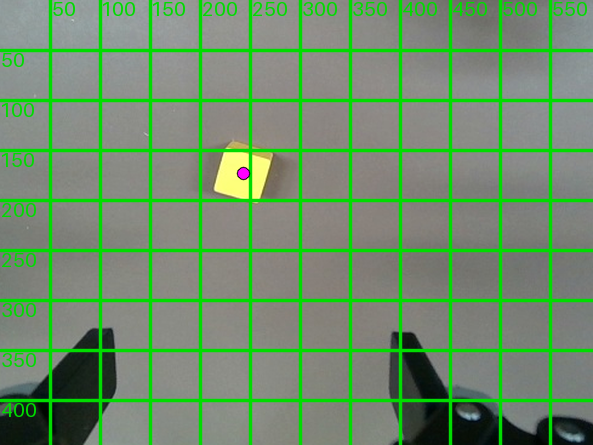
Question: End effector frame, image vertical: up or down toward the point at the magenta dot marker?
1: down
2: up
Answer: 2

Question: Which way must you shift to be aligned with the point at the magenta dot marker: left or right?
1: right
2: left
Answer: 2

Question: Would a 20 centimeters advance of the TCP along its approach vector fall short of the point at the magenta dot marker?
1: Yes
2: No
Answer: 1

